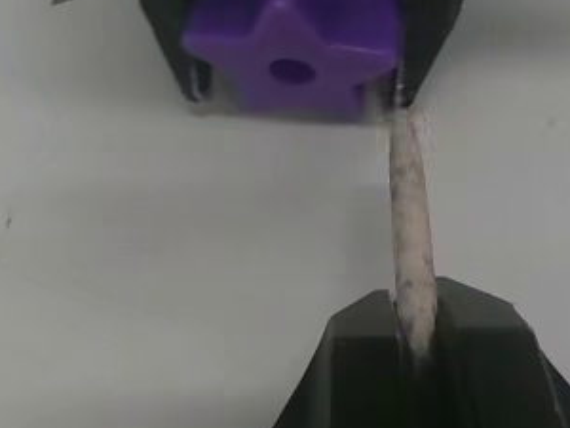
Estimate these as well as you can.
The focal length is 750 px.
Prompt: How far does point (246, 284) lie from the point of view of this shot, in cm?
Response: 12.0cm

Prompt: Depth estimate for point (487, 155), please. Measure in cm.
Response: 12.3cm

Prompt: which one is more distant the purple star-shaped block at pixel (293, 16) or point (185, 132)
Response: Point (185, 132)

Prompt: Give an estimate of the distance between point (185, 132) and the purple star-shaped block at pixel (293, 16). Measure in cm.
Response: 3.3cm

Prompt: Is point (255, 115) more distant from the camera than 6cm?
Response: Yes

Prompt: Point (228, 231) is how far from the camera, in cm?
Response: 12.4cm

